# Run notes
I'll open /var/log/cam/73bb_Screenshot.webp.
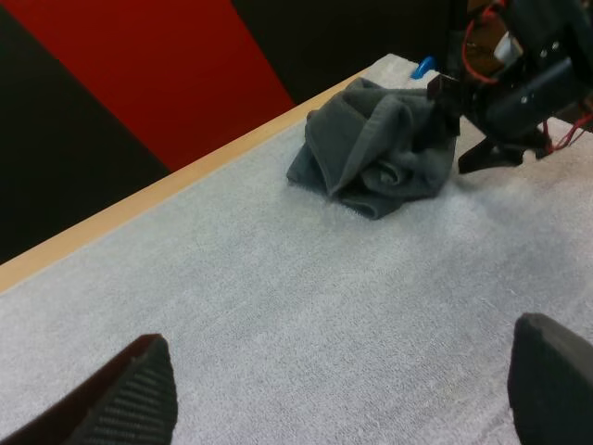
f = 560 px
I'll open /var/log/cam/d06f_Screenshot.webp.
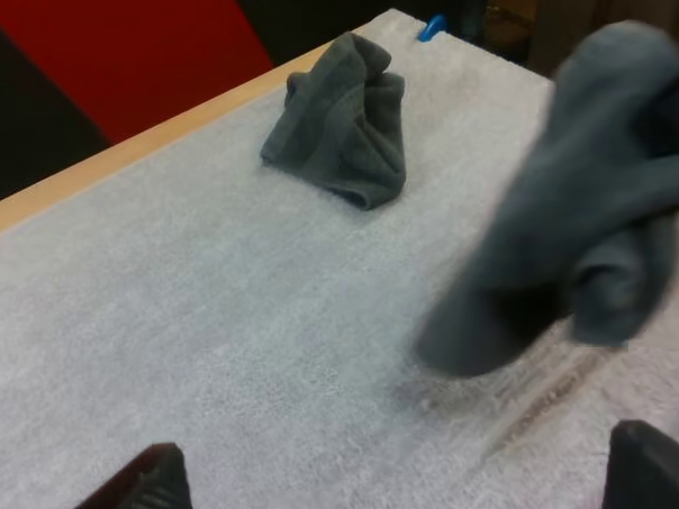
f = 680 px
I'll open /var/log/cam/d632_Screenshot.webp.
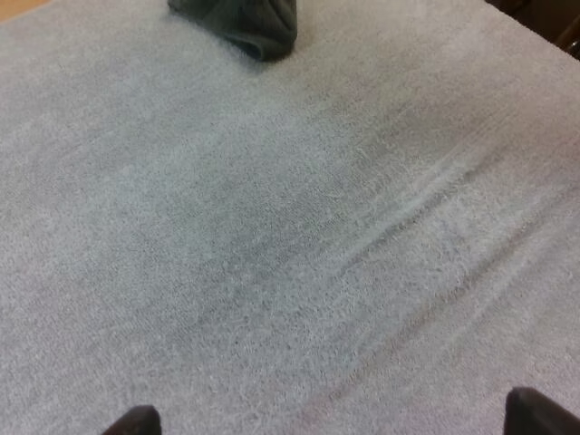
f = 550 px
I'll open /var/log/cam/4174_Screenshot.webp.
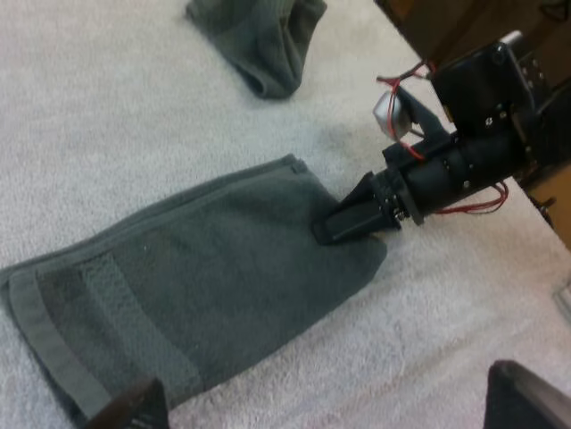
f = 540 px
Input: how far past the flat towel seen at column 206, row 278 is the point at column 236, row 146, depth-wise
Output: approximately 7.7 cm
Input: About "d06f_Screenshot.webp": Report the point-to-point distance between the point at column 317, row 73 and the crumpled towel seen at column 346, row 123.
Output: approximately 4.6 cm
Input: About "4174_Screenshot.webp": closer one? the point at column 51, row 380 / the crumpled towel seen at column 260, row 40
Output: the point at column 51, row 380
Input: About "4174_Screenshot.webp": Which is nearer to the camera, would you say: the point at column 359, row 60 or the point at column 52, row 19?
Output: the point at column 52, row 19
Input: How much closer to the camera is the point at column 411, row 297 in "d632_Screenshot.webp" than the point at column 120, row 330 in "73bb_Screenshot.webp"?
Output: 10.9 cm
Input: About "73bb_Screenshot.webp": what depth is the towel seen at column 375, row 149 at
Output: approximately 53.9 cm
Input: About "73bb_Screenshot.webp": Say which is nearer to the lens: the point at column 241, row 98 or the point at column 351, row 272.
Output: the point at column 351, row 272
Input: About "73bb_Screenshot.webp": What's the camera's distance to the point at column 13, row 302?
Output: approximately 53.9 cm
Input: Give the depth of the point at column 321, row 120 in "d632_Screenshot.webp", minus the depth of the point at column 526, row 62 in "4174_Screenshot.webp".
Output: 12.1 cm
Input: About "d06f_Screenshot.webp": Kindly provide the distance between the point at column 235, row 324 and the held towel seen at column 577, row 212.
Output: approximately 27.8 cm
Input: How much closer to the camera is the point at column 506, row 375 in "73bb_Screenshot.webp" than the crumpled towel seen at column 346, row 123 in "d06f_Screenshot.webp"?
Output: 14.8 cm
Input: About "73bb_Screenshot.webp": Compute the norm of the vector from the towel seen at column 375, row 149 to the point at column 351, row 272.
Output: approximately 12.1 cm
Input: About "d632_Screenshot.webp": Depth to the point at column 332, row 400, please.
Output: approximately 34.5 cm
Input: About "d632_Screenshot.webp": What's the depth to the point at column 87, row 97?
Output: approximately 46.3 cm
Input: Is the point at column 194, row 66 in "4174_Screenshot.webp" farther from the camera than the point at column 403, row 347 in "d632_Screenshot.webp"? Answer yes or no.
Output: yes
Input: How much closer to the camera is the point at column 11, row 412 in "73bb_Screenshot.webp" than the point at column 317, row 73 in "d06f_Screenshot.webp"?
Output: 9.5 cm
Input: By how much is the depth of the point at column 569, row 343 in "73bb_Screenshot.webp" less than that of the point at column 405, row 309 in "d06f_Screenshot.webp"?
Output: 38.4 cm
